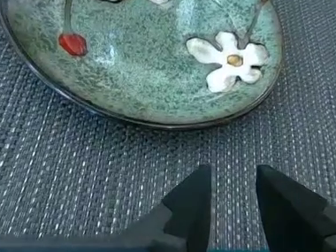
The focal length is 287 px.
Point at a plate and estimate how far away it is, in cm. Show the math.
Position in the image: (145, 36)
Edges: (16, 47), (282, 47)
Apparent size = 282 − 16 = 266 px
Physical size ≈ 18.9 cm
Distance from the camera = focal length × physical size / apparent size = 287 × 18.9 / 266 = 20.4 cm
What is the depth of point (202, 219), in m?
0.072
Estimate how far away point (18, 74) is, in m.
0.187
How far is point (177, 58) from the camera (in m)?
0.224
